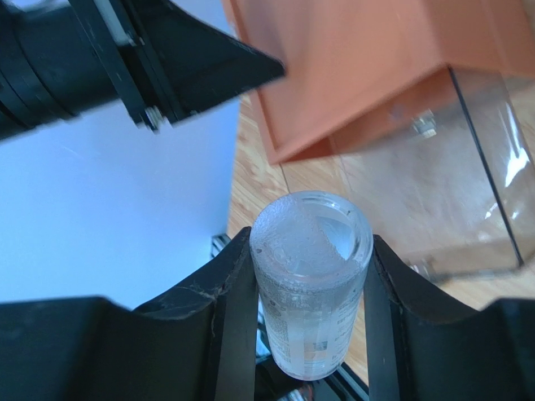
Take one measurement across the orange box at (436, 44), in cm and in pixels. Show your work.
Actual size ≈ 17.6 cm
Edge pixels: (286, 73), (529, 27)
Size in pixels = sqrt((529 - 286)^2 + (73 - 27)^2) = 247 px
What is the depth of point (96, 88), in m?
0.203
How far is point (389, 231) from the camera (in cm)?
40.1
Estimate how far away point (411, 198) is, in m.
0.371
